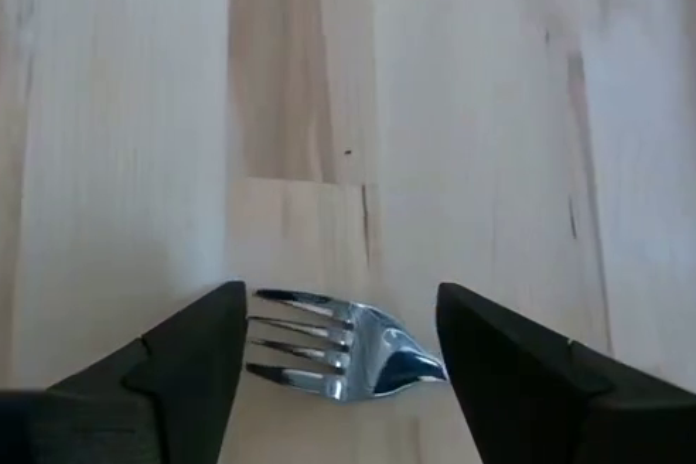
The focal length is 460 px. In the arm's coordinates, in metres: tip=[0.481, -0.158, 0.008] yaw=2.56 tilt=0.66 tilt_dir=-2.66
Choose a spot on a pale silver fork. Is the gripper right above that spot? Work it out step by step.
Pale silver fork: at (338, 352)
Going straight down, the gripper lands at: (335, 303)
Gap right in the image ~ 0.000 m
Gap up in the image ~ -0.012 m
Image right, in the arm's axes = (cos(yaw), sin(yaw)) = (cos(2.56), sin(2.56)) = (-0.836, 0.549)
Image up, in the arm's axes = (-sin(yaw), cos(yaw)) = (-0.549, -0.836)
Move = gap right * image right + gap up * image up = 0.000 * (-0.836, 0.549) + (-0.012) * (-0.549, -0.836) = (0.007, 0.010) m
Target = tip + move = (0.481, -0.158) + (0.007, 0.010) = (0.488, -0.148) m
Distance to move = sqrt(0.007**2 + 0.010**2) = 0.012 m
Lined up (within 0.02 m)? 0.012 < 0.02, so yes
